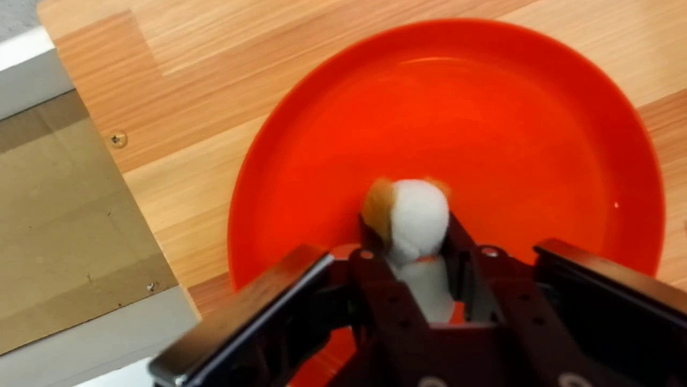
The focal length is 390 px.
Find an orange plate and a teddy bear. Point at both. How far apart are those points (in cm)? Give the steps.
Orange plate: pixel (483, 123), depth: about 17.5 cm
Teddy bear: pixel (420, 216), depth: about 14.7 cm
Gap across the image: about 5.2 cm
Depth gap = 17.5 - 14.7 = 2.8 cm
Total distance = sqrt(gap across the image^2 + depth gap^2) = sqrt(5.2^2 + 2.8^2) = 5.9 cm
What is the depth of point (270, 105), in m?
0.177
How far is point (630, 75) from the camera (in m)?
0.175
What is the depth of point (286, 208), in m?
0.186
